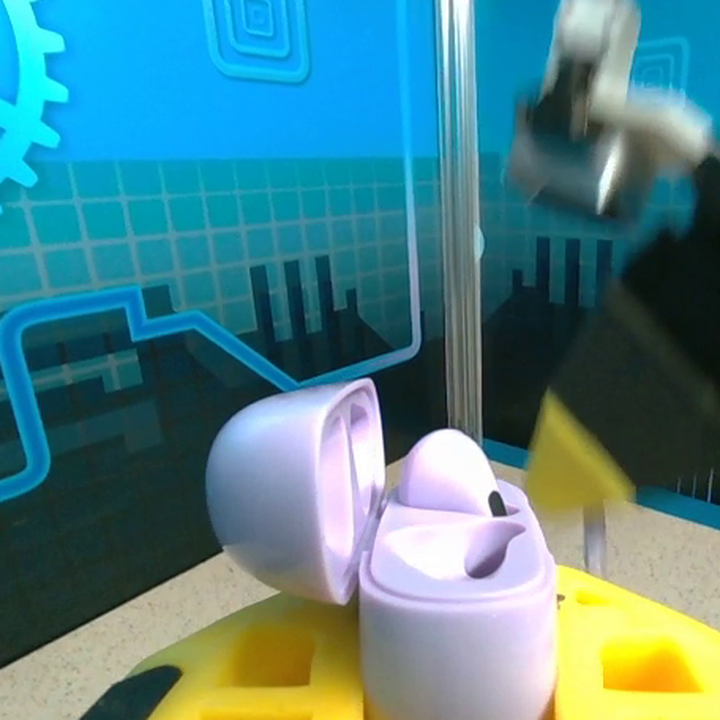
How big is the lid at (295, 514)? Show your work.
True size ≈ 2.1 cm
Endpoints: (295, 392), (295, 594)
Size in pixels = 594 - 392 = 202 px
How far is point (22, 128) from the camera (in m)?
0.47
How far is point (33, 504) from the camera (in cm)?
51.4
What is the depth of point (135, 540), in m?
0.59
